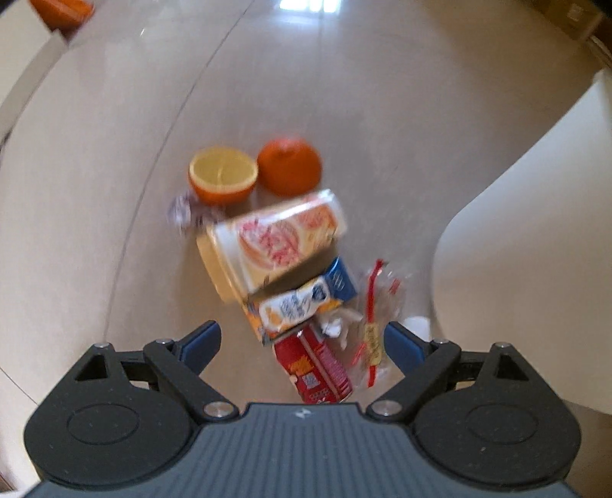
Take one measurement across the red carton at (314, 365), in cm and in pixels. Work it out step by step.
True span ≈ 4.8 cm
Edge pixels: (292, 380), (333, 354)
Span in the image = √((333 − 292)² + (380 − 354)²) = 49 px
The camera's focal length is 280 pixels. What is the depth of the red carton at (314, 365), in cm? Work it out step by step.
Distance = focal length × true span / span in the image = 280 × 4.8 / 49 = 27.4 cm
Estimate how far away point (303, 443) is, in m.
0.05
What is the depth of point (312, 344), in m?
0.27
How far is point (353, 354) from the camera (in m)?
0.28
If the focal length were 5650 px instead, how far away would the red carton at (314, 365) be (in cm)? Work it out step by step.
Distance = focal length × true span / span in the image = 5650 × 4.8 / 49 = 553.5 cm
